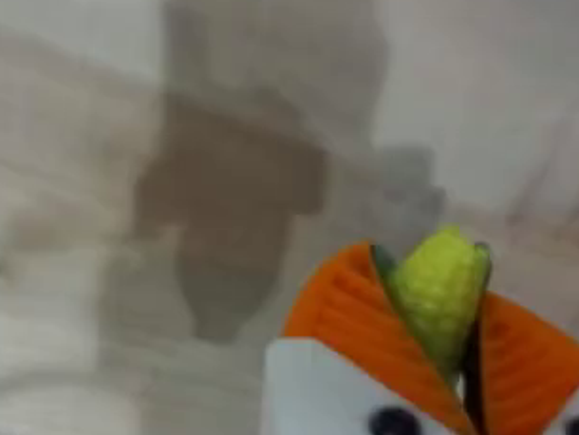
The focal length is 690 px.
### What's the distance to the point at (71,386) from the camera position? Report lengths in millimetres. A rough figure will do.
255mm.

### From this vantage point, how far off is the point at (14,358)? Report lengths in millimetres. A rough figure will do.
245mm.

### How far is the point at (498,38) from me, looking through this camera? Report lengths in millimetres. A rough figure will do.
245mm.

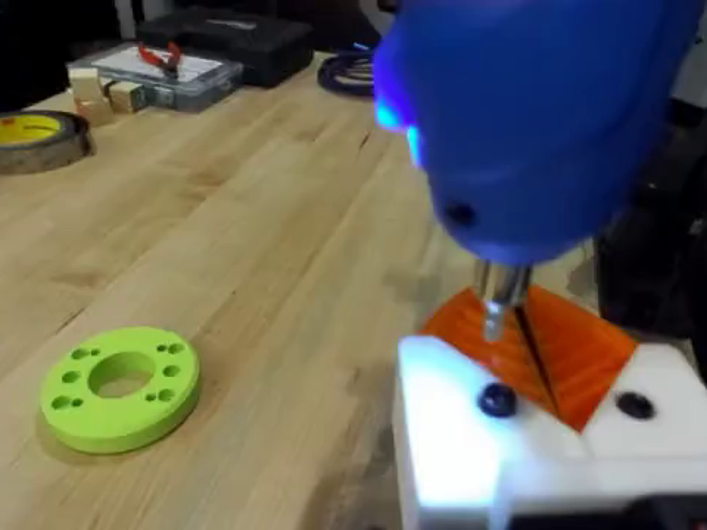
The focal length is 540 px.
### What's the distance to the tape roll seen at (25,136) from the camera position? Report lengths in millimetres. A rough figure will do.
603mm.

### From this vantage point, how far off is the screwdriver seen at (533,118)? Report lengths in millimetres. A rough figure will do.
74mm.

### How far is the point at (121,103) from me, looking through this camera? Report lengths in millimetres. A rough figure will do.
695mm.

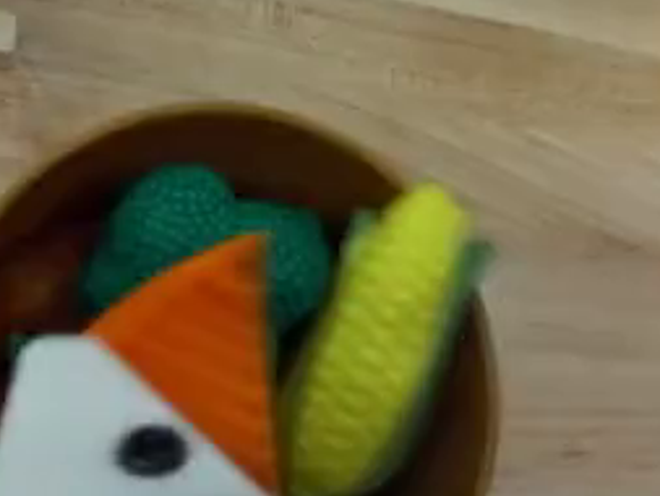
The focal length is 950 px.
### What's the distance to the point at (87,228) from the camera position? Report lengths in millimetres. A rough figure will do.
258mm.

### From this vantage point, how far off is the point at (473,332)? Report lengths in millimetres. A rough figure will do.
249mm.

### How far is the point at (410,163) from me, looking through this camera? Report lengths in millimetres. A rough figure will do.
367mm.

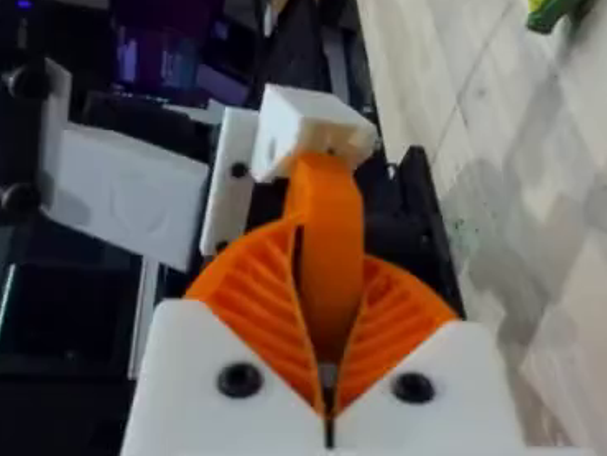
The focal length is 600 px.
### What's the distance to the point at (0,448) from the camera position? Report lengths in millimetres. A rough figure will do.
1554mm.

### From this vantage point, how far off is the point at (375,4)? Report lengths in millimetres. A rough figure will do.
697mm.

### How far is the point at (5,244) from me, looking through this camera? Report lengths in millimetres. A rough figure will do.
4127mm.

